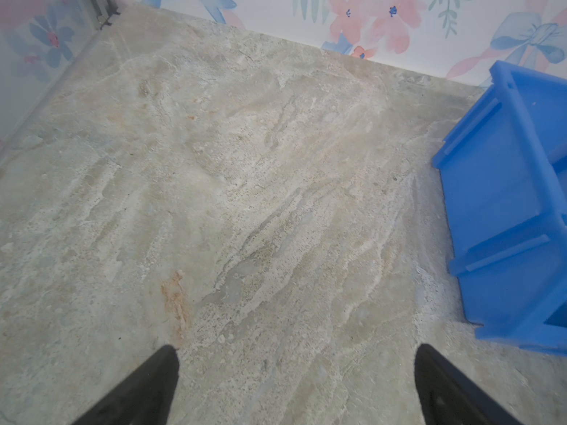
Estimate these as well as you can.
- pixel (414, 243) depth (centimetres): 25.7
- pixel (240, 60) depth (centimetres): 36.0
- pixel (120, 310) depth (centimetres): 20.6
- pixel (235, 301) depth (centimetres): 21.6
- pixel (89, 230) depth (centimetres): 23.3
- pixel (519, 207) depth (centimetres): 18.3
